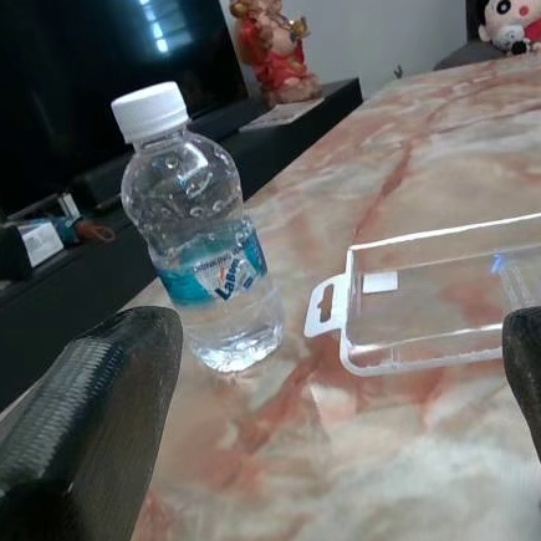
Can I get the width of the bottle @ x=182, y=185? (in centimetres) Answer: 4 centimetres
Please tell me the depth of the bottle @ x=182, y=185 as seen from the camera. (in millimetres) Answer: 205 millimetres
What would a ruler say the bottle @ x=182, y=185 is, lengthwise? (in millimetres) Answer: 133 millimetres
